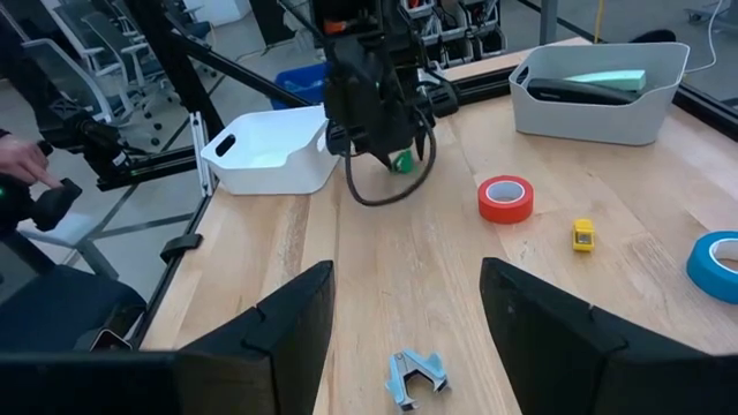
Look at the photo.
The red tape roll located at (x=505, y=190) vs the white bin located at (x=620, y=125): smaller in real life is the red tape roll.
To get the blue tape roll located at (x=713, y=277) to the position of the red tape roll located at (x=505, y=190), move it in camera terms 0.121 m to the left, 0.078 m up and 0.138 m forward.
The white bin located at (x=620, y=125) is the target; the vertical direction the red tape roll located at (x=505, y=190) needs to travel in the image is up.
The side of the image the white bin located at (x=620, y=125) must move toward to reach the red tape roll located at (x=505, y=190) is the left.
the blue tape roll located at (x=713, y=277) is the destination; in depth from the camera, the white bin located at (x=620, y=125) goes closer
